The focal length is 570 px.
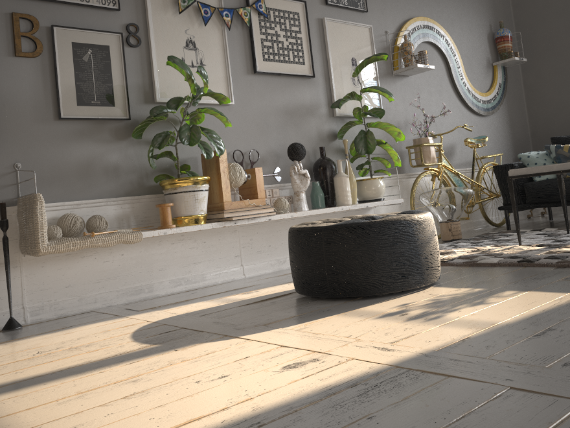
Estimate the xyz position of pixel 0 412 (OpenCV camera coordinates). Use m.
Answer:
(-0.74, 0.51, 1.55)

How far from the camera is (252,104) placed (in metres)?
3.98

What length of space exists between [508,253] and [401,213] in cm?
97

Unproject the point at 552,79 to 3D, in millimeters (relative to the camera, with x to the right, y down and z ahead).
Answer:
(2966, -1490, 6261)

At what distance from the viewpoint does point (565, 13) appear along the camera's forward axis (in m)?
6.06

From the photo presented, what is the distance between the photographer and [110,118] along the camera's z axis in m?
3.27

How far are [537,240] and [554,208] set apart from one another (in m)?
2.83

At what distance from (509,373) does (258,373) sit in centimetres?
65

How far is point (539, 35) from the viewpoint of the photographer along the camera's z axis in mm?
6305

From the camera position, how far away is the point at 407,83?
5133 millimetres

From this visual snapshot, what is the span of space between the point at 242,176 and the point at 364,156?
4.19 ft

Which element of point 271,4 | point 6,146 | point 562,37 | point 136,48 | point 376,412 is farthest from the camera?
point 562,37

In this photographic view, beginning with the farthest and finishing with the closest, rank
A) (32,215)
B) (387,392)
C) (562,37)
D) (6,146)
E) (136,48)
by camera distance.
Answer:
(562,37) > (136,48) > (6,146) > (32,215) > (387,392)

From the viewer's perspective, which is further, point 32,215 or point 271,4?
point 271,4

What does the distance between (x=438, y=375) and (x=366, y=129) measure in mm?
3177

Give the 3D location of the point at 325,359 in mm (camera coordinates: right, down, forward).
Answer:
(116, 413, 1684)

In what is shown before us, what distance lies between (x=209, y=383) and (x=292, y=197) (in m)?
2.51

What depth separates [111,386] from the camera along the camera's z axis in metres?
1.66

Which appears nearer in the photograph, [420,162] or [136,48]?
[136,48]

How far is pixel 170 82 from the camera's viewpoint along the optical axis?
139 inches

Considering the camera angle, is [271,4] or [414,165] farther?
[414,165]

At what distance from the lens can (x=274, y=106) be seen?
13.5ft

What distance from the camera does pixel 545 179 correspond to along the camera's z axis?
4908 mm
